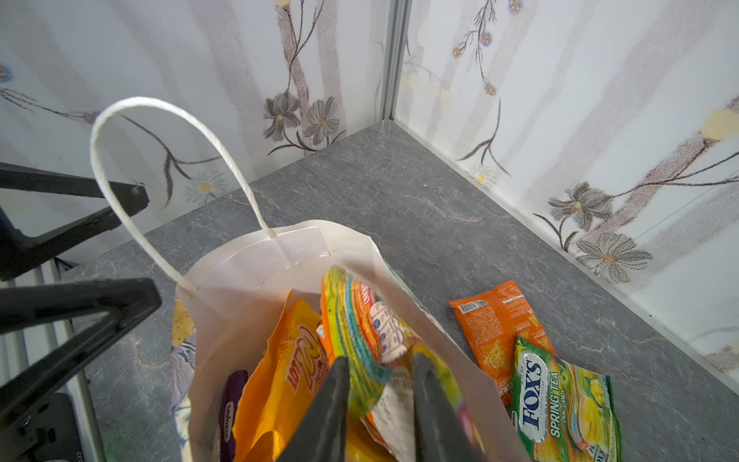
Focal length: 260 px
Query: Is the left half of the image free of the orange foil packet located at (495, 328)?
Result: Yes.
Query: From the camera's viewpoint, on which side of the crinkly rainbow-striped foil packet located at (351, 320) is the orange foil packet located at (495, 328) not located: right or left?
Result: Left.
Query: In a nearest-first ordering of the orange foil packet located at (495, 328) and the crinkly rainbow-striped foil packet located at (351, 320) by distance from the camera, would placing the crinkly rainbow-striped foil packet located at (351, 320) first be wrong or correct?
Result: Correct.
